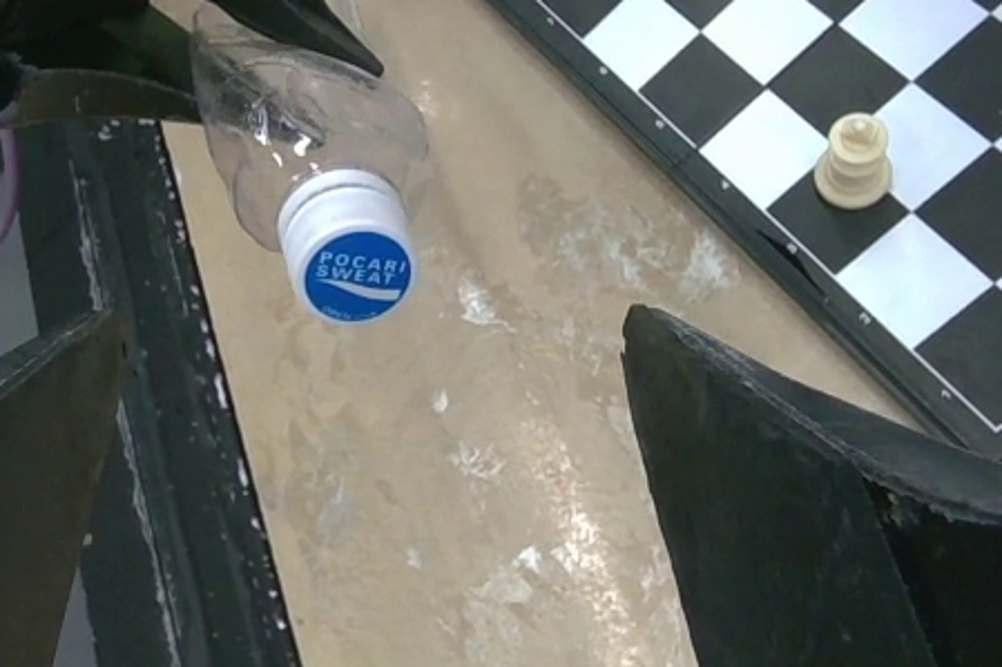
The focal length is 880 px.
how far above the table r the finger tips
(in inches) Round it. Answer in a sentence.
The drop is 10 inches.
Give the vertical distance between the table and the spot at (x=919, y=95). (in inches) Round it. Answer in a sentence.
Its height is 1 inch.
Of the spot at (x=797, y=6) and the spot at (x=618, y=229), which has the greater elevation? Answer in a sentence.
The spot at (x=797, y=6) is higher.
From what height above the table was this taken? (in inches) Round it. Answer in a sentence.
It's 15 inches up.
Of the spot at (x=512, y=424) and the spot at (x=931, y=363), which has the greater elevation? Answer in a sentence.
It's the spot at (x=931, y=363).
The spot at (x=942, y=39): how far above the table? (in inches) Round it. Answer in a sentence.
Its height is 1 inch.
